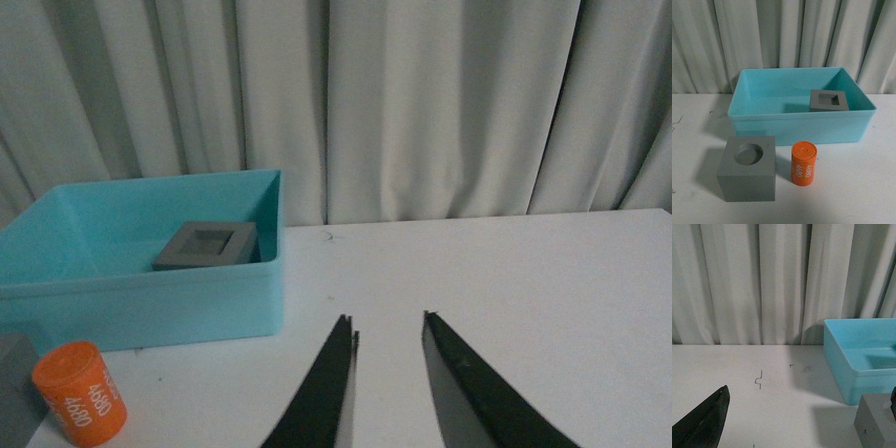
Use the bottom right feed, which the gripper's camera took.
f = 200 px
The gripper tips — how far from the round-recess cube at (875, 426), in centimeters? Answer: Looks like 24.9 centimeters.
